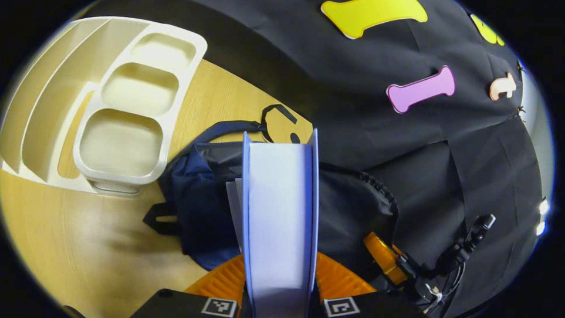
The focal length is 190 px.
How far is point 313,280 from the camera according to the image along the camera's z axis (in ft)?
0.271

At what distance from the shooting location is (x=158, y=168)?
0.160 m

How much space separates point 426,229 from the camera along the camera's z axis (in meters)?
0.680

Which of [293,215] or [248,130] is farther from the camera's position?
[248,130]

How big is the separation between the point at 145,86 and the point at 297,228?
21.5 centimetres

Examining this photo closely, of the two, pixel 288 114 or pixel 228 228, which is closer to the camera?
pixel 228 228

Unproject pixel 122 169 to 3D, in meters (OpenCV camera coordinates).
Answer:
(-0.150, 0.007, 0.127)

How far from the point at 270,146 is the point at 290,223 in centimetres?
5.0

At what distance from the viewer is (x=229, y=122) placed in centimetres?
41.8

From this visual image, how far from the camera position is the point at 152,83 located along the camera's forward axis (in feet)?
0.508

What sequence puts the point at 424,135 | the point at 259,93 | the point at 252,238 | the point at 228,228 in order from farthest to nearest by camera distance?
the point at 424,135 > the point at 259,93 > the point at 228,228 > the point at 252,238

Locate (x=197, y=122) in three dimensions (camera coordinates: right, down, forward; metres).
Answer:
(-0.181, -0.091, 0.363)

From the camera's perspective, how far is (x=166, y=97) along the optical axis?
6.62 inches

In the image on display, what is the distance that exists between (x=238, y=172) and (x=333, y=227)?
0.708 ft

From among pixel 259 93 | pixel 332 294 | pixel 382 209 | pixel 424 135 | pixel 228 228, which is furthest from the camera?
pixel 424 135

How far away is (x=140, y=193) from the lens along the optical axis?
9.15 inches

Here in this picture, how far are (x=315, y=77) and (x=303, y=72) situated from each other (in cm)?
4.1

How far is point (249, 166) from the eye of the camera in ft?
0.334

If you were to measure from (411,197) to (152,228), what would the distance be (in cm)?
92.4

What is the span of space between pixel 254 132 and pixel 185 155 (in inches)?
7.95

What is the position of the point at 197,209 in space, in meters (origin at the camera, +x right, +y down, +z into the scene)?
(-0.143, 0.093, 0.277)

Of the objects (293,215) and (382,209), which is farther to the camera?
(382,209)

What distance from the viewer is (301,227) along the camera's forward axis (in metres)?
0.096
